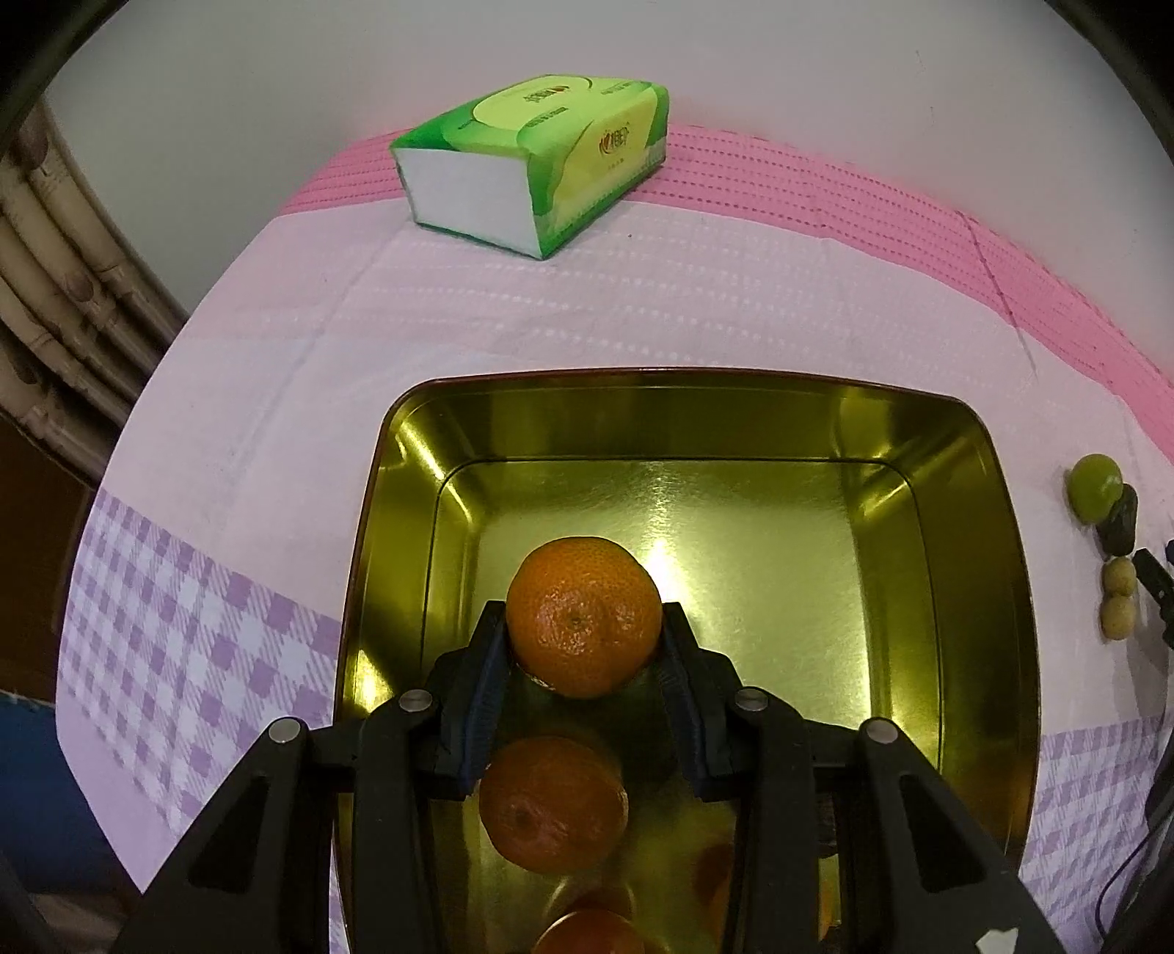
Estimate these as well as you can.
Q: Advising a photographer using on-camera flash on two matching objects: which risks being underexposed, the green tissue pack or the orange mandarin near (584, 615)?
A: The green tissue pack.
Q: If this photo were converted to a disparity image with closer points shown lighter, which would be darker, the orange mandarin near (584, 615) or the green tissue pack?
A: The green tissue pack.
